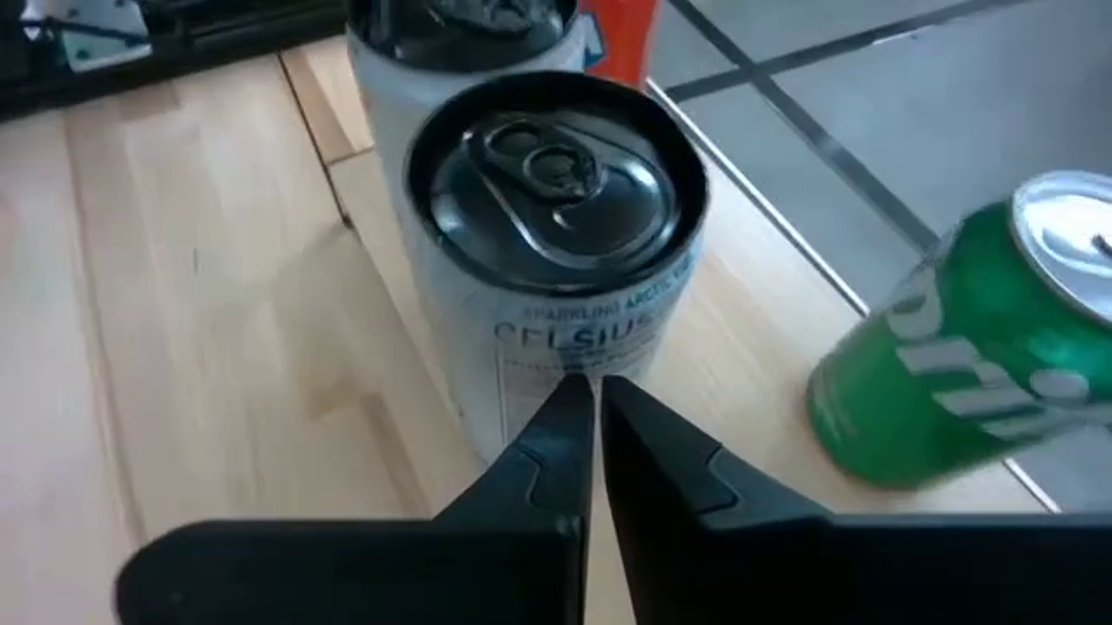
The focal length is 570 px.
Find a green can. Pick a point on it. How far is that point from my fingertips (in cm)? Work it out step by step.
Where the fingertips would meet: pixel (609, 404), depth: about 10.9 cm
Green can: pixel (966, 374), depth: about 15.8 cm
Ahead = object depth - fingertip depth = 15.8 - 10.9 = 4.9 cm
Right of the fingertips: about 10.6 cm
Down from the fingertips: about 0.0 cm
Straight-line distance = sqrt(ahead^2 + right^2 + down^2) = sqrt(4.9^2 + 10.6^2 + 0.0^2) = 11.7 cm
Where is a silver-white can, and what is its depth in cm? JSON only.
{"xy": [558, 176], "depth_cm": 10.4}
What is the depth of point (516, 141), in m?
0.109
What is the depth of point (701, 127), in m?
1.635
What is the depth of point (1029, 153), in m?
1.635
